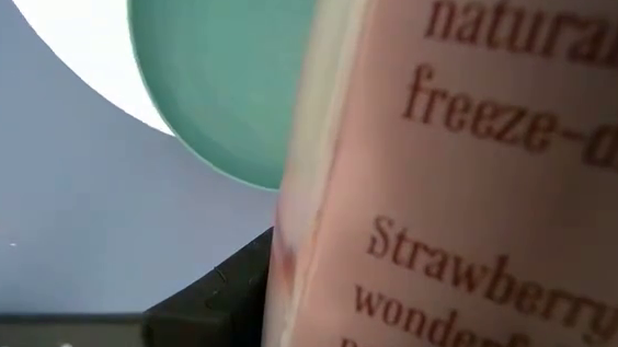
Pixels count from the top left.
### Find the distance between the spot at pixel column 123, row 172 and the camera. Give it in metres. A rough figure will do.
0.30 m

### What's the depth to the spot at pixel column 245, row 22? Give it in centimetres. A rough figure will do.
27 cm

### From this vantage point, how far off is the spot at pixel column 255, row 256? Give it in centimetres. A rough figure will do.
8 cm

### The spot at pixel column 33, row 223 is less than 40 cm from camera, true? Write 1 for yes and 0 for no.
1

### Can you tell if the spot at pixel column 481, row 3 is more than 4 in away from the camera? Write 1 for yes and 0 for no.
0

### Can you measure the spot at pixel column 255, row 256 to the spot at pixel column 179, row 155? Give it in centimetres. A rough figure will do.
24 cm

